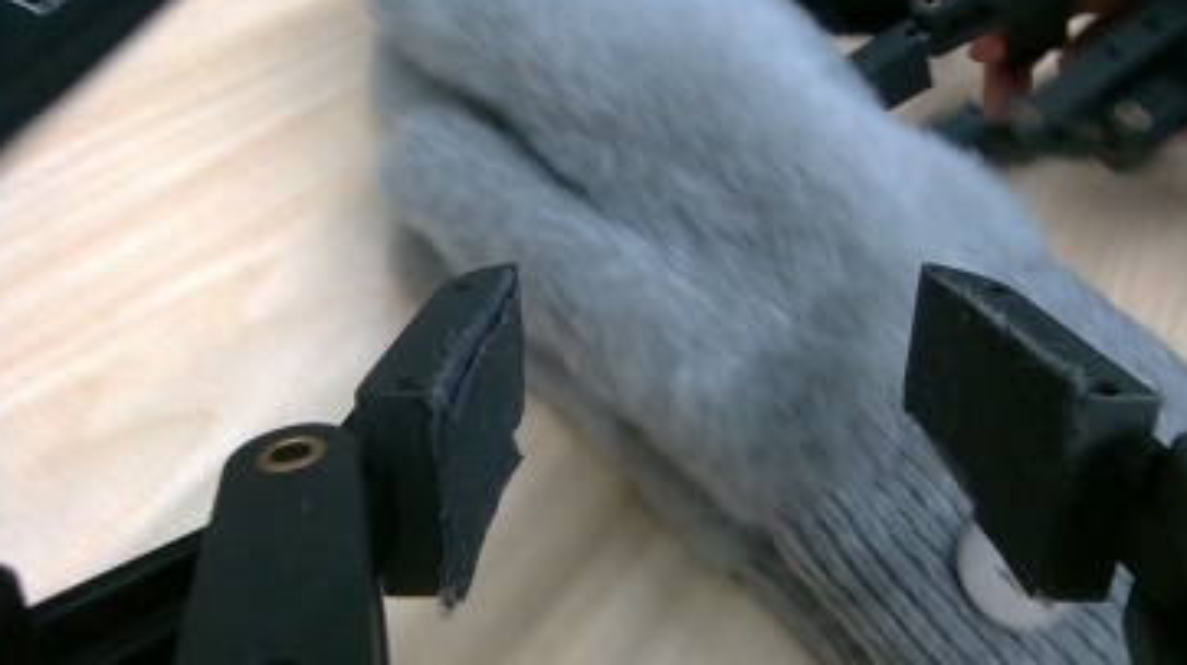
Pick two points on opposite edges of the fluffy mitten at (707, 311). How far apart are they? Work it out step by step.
Real size ≈ 9.7 cm
Endpoints: (591, 434), (891, 118)
Apparent size = √((891 − 591)² + (434 − 118)²) = 436 px
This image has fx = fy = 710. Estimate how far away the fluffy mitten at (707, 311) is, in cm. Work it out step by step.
Distance from the camera = focal length × real size / apparent size = 710 × 9.7 / 436 = 15.8 cm
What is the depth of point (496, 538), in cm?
15.2
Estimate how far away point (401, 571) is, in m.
0.072
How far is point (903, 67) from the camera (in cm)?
20.3
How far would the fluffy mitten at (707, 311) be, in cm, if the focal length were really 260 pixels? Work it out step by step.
Distance from the camera = focal length × real size / apparent size = 260 × 9.7 / 436 = 5.8 cm
